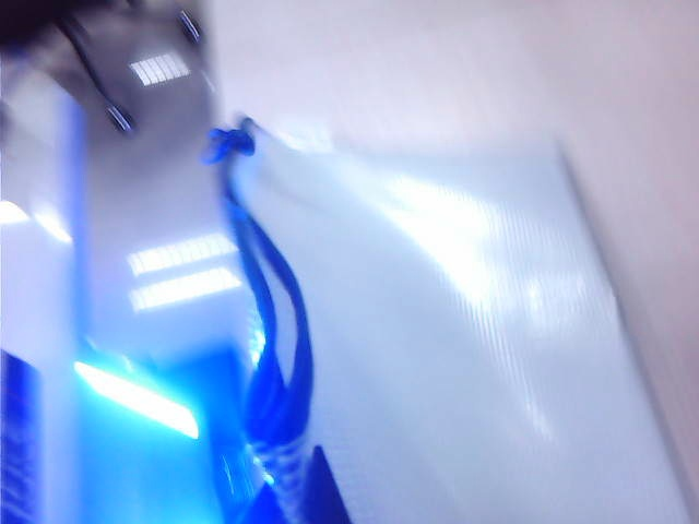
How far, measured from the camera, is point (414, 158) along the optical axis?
378mm

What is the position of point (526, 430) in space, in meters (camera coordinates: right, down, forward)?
(0.099, 0.099, 0.289)

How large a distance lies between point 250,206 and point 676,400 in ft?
1.004

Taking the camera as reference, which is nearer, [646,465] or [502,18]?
[646,465]

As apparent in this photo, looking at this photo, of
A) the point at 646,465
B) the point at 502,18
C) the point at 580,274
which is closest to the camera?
the point at 646,465

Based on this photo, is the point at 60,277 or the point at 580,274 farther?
the point at 60,277

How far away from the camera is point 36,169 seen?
429mm

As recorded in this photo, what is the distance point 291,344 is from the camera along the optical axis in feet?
1.087

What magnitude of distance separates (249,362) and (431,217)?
161 millimetres

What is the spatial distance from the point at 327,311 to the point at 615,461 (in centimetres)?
19.0

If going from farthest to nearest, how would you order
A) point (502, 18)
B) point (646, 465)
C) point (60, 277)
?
point (502, 18) → point (60, 277) → point (646, 465)

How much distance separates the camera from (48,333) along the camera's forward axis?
36.1cm

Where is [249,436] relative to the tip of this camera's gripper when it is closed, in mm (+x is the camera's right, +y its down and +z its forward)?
(-58, 73, 216)

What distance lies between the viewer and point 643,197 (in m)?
0.339

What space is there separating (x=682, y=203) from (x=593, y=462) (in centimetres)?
18.2

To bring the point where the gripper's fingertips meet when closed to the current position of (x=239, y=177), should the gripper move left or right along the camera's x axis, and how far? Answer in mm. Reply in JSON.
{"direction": "left", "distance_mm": 83}

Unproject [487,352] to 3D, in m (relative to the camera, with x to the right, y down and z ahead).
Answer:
(0.082, 0.057, 0.310)

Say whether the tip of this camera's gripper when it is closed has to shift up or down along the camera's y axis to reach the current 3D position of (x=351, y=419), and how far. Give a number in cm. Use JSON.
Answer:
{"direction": "down", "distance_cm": 6.1}

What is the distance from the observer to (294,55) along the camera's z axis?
0.444 m

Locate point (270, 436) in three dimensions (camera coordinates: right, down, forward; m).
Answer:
(-0.053, 0.109, 0.309)

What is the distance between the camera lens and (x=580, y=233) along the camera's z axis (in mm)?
335

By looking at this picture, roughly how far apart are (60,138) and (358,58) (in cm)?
27.5

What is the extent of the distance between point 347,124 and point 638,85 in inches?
8.80

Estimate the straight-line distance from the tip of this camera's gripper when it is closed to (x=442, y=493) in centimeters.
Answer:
21.7

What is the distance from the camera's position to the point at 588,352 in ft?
0.992

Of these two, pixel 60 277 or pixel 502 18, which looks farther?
pixel 502 18

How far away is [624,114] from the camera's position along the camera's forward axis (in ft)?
1.214
